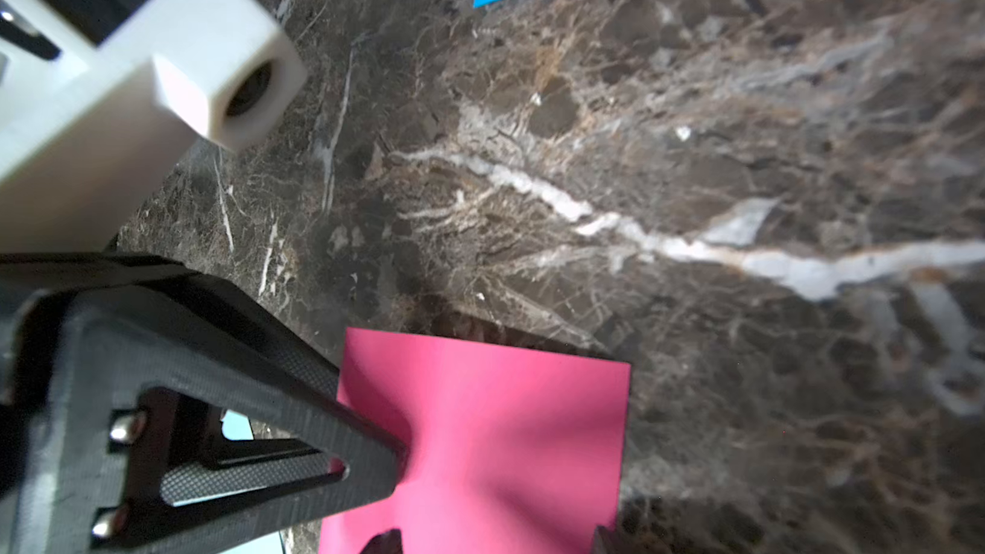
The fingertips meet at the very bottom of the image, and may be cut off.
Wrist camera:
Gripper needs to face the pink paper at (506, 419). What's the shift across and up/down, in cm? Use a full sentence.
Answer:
Centering the claw on the pink paper at (506, 419) means moving it 0.4 centimeters to the right and 1.3 centimeters up.
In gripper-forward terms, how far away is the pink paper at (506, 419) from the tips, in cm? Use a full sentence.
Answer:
The pink paper at (506, 419) lies ahead of the gripper tips, along the gripper axis, by 2.8 centimeters.
